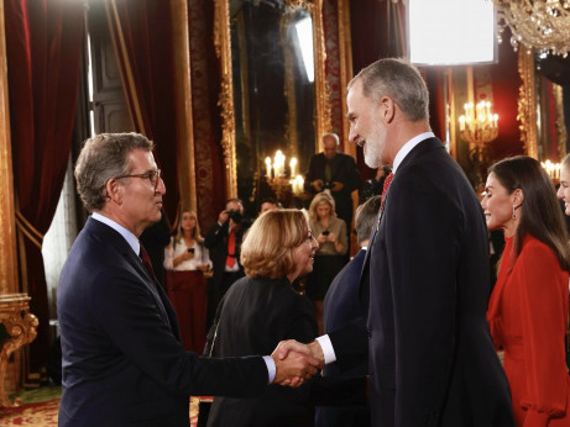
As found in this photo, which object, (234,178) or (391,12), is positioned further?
(391,12)

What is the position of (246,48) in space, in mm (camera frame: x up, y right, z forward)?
(1854, -429, 9226)

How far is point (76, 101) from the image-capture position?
7544 millimetres

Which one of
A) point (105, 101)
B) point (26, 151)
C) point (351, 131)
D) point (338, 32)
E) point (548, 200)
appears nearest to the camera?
point (351, 131)

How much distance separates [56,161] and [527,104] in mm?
7254

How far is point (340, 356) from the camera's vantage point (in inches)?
107

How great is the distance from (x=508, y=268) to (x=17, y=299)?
4611 mm

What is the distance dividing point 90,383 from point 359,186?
22.8ft

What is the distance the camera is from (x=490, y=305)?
262 cm

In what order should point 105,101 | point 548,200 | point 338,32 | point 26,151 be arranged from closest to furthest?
point 548,200 < point 26,151 < point 105,101 < point 338,32

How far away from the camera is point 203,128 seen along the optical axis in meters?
8.80

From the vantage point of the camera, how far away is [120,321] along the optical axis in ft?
7.01

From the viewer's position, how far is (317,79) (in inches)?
406

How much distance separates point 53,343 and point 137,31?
3.13m

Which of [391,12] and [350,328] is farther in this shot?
[391,12]

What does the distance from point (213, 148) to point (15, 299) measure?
125 inches

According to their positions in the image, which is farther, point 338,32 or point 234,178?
point 338,32

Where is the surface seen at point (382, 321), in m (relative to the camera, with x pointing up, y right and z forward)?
(-0.26, 0.24, 1.97)

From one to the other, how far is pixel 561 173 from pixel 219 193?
5.93 metres

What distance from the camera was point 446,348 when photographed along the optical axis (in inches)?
72.8

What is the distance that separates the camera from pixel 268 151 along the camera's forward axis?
9426 mm

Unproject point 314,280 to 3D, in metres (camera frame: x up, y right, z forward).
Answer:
(-0.68, 0.30, 8.25)

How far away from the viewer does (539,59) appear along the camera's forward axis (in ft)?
39.6
